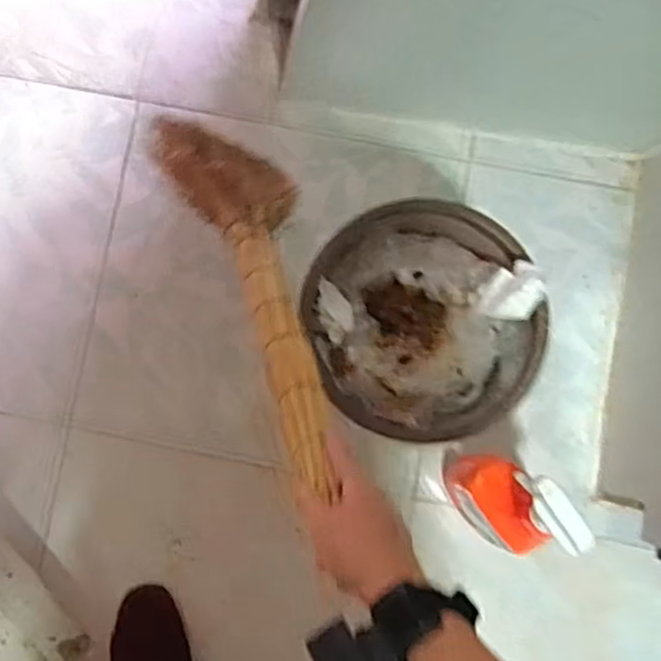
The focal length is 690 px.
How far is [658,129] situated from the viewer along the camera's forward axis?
1021 mm

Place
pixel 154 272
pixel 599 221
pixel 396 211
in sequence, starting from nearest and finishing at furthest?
pixel 396 211, pixel 154 272, pixel 599 221

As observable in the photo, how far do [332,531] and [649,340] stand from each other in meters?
0.692

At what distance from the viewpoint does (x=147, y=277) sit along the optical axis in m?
0.985

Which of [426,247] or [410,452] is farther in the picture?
[410,452]

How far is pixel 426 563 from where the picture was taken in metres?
1.013

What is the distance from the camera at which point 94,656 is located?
0.871 metres

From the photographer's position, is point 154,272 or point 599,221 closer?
point 154,272

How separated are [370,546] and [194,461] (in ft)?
1.853

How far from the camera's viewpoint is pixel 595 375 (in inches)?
42.53

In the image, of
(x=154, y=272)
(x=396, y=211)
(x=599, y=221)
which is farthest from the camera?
(x=599, y=221)

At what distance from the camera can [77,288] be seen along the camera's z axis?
963 millimetres

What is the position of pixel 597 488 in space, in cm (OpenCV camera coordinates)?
(34.7, 21.8, 106.3)

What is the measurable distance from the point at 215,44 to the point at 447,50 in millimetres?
333

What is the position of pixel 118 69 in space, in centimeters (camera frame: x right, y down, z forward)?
(-32.3, -39.3, 99.8)

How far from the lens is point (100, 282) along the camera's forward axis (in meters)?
0.971

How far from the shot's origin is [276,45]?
103.2 centimetres

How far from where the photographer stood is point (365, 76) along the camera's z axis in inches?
42.78

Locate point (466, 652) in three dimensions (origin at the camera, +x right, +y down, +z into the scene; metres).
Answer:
(0.070, 0.181, 0.415)

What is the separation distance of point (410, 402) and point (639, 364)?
1.358 ft

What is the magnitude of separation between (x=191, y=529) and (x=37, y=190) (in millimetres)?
545

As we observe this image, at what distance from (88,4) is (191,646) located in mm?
953

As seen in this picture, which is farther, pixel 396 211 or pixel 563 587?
pixel 563 587
